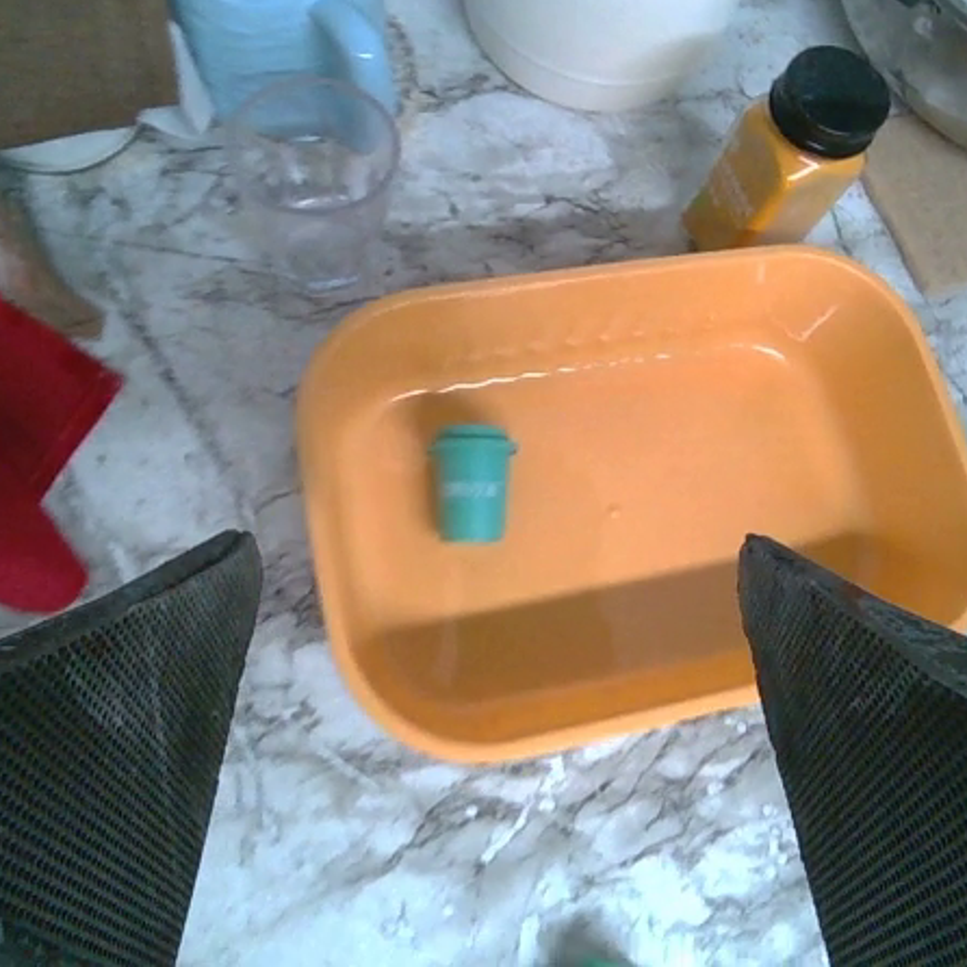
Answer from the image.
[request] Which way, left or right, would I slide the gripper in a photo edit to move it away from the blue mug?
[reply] Right
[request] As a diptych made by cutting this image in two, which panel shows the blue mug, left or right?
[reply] Left
